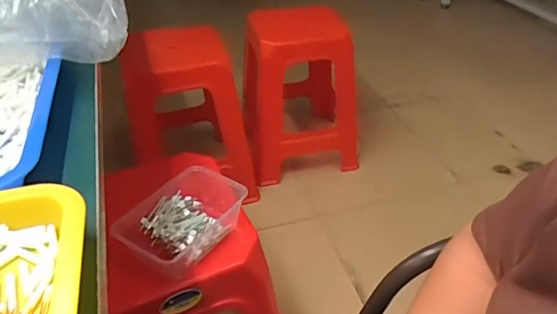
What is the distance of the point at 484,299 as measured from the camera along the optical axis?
35.7 cm

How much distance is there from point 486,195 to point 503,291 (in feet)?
4.450

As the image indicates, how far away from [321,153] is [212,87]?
0.442 m

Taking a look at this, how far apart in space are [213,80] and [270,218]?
470mm

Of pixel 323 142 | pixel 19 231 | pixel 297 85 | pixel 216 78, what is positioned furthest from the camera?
pixel 297 85

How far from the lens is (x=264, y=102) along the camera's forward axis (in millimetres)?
1362

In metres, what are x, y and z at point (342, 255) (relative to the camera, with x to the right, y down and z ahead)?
(0.208, 0.318, 1.442)

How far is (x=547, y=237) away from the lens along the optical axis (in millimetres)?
227

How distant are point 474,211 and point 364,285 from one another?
44.9 centimetres

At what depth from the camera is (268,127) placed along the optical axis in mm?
1427

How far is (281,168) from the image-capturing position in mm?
1474

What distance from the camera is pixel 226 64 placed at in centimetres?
111.1

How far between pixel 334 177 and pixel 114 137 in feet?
2.184

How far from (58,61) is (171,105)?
1015 millimetres

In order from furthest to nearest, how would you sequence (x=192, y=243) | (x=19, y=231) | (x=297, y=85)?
(x=297, y=85) > (x=192, y=243) > (x=19, y=231)

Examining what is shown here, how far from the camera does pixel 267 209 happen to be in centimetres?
137.1

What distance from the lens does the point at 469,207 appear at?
58.73 inches

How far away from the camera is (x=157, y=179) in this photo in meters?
0.884

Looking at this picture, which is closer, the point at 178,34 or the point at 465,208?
the point at 178,34

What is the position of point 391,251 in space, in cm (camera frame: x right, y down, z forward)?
(38.4, 31.9, 149.7)

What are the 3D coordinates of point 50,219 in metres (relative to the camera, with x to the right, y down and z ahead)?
(-0.162, 0.045, 0.328)

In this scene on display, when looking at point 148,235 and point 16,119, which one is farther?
point 148,235

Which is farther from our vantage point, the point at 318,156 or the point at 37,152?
the point at 318,156
